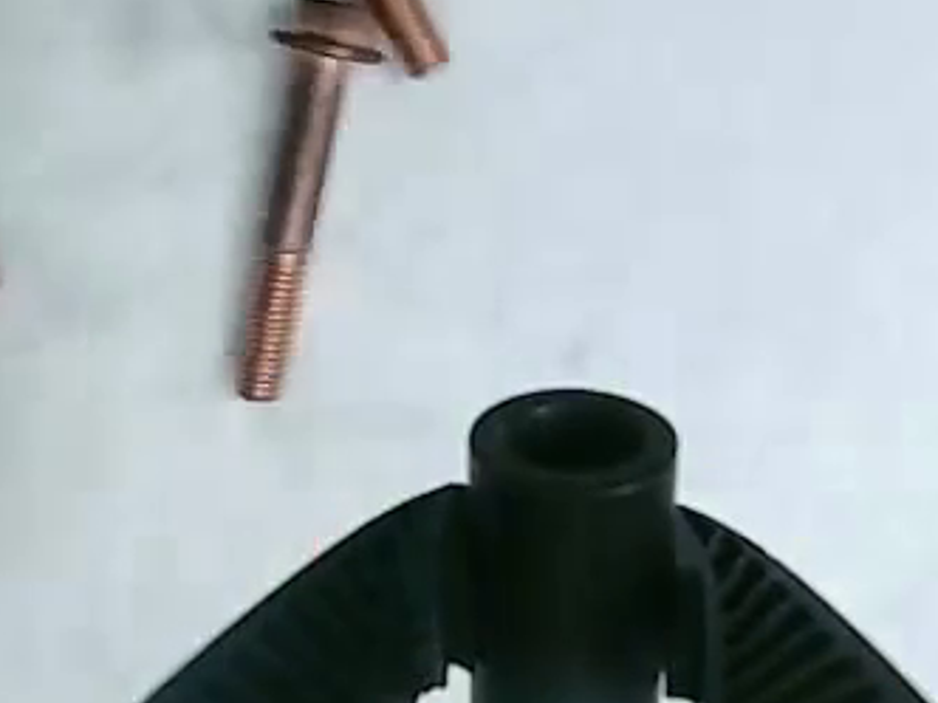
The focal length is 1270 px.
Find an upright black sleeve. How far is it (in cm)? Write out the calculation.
Position in the image: (572, 583)
Opposite edges: (471, 592), (680, 602)
Size in pixels = √((680 − 471)² + (602 − 592)²) = 209 px
Physical size ≈ 2.1 cm
Distance = focal length × physical size ÷ size in pixels = 1270 × 2.1 ÷ 209 = 12.8 cm
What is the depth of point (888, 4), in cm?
24.6
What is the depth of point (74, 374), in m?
0.237
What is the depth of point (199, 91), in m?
0.232
